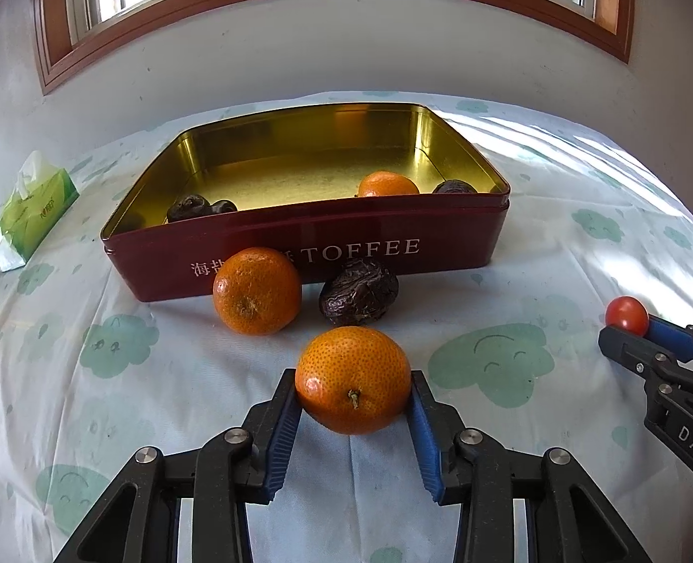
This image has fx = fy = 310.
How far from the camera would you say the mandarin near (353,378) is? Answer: Looks like 9.4 centimetres.
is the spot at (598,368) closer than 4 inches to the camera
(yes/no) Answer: no
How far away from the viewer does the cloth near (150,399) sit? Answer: About 12.1 centimetres.
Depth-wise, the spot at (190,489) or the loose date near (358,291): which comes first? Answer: The spot at (190,489) is nearer the lens.
